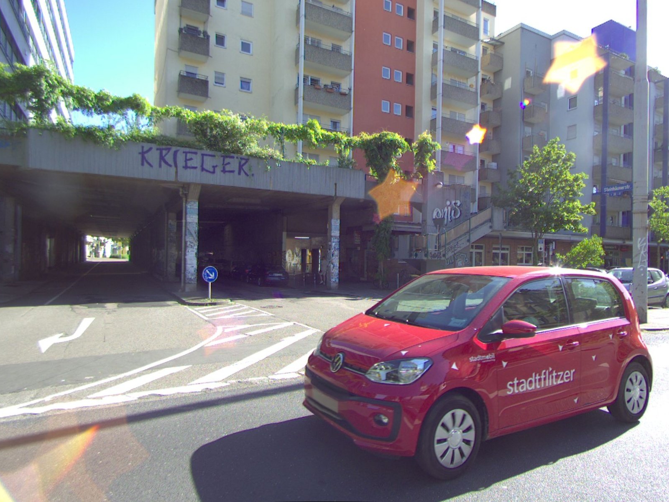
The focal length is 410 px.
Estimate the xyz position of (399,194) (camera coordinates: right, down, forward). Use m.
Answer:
(3.74, -3.13, 23.76)

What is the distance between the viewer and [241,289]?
68.7 feet

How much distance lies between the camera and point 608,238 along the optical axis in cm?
3915

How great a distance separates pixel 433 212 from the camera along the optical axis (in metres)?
24.5

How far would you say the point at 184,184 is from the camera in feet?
63.7

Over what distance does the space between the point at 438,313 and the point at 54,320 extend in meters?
10.3

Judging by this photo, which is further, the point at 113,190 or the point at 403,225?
the point at 403,225

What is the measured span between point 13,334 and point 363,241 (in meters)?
23.1

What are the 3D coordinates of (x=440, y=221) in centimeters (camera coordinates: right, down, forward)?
(641, -169, 2494)

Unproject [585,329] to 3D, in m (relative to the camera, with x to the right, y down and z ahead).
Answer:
(2.25, 0.68, 3.74)

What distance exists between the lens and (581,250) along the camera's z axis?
2633 centimetres

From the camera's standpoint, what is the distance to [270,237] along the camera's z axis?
1234 inches

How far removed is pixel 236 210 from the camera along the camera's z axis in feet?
114

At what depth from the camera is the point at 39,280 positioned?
2383 centimetres

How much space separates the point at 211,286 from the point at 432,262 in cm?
1272

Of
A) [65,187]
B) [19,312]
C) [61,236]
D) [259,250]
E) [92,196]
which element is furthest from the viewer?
[61,236]

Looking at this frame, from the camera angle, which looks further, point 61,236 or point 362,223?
point 61,236

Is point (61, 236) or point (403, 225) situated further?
point (61, 236)

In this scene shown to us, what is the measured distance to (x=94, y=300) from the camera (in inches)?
598

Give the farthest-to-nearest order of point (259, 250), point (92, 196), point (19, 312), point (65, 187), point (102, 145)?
point (259, 250)
point (92, 196)
point (65, 187)
point (102, 145)
point (19, 312)

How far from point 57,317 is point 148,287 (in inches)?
400

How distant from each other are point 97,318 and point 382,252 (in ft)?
53.3

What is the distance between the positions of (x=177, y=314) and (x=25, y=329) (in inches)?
144
